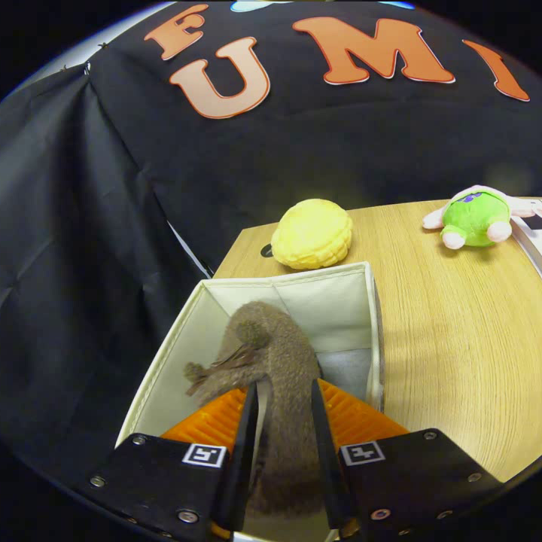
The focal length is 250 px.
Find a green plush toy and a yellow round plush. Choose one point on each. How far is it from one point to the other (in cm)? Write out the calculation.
Green plush toy: pixel (473, 217), depth ~ 30.5 cm
Yellow round plush: pixel (312, 234), depth ~ 42.5 cm
Gap across the image ~ 26.2 cm
Depth gap = 42.5 - 30.5 = 12.0 cm
Straight-line distance = sqrt(gap across the image**2 + depth gap**2) = sqrt(26.2**2 + 12.0**2) = 28.8 cm
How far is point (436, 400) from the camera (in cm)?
22.1
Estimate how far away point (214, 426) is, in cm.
8.7
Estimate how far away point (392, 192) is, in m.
0.63
